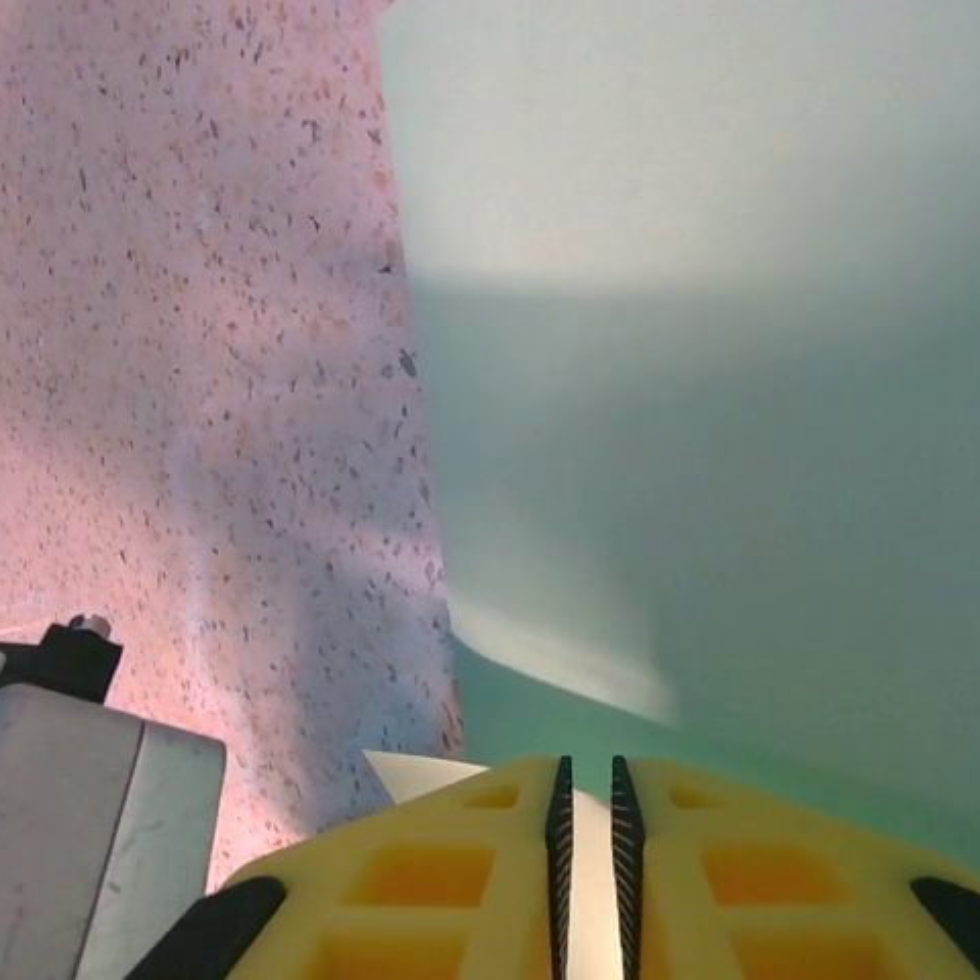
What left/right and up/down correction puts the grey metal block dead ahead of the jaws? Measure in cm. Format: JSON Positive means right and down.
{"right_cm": -5.2, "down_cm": -1.5}
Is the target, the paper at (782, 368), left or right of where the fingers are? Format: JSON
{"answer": "right"}
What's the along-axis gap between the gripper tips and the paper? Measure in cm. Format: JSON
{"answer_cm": 2.0}
